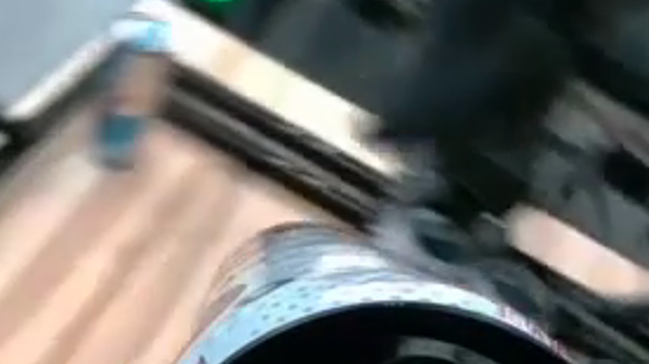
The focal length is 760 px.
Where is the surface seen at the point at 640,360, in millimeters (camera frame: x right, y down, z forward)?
(315, 180, 775)

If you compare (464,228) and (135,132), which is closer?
(464,228)

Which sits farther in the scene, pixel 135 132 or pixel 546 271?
pixel 546 271

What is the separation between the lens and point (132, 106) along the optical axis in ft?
2.142

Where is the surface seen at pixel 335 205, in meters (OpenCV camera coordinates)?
(0.009, 0.025, 0.771)

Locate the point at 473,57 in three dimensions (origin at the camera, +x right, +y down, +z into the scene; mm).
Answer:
(59, -49, 324)

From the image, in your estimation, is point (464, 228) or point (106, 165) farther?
point (106, 165)

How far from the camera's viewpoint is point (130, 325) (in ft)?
1.913

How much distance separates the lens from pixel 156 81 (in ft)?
2.111

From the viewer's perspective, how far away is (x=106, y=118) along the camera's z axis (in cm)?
66.5

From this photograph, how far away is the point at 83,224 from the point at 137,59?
145 mm

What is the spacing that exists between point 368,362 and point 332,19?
8.511 feet

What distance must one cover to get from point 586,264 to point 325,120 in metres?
0.324

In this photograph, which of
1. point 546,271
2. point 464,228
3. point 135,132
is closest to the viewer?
point 464,228

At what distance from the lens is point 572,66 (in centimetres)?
32.4

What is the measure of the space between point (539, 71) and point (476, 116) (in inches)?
1.16

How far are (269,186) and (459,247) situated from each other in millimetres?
317

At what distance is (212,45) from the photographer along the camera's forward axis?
0.880 meters

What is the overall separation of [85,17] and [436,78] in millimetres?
2143

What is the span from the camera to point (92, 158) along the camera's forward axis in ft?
2.277

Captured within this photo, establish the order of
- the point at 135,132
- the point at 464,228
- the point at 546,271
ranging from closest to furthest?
the point at 464,228
the point at 135,132
the point at 546,271

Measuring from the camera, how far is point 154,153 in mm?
730

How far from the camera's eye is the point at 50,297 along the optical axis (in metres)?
0.571
